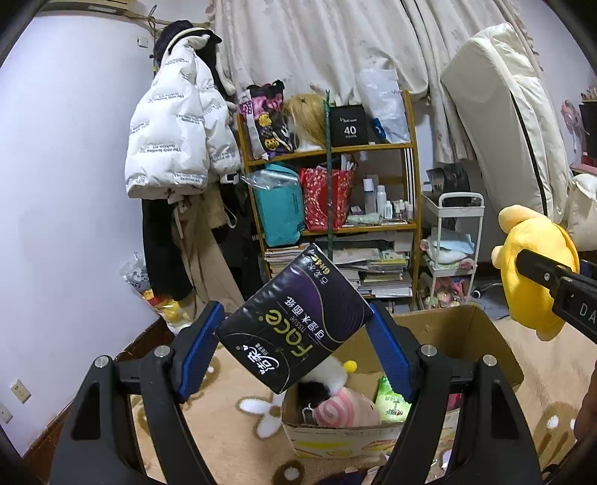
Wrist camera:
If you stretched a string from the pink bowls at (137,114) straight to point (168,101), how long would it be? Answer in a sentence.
The camera can't see the pink bowls from here.
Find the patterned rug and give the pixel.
(238,376)
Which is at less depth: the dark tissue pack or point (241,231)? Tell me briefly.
Should be the dark tissue pack.
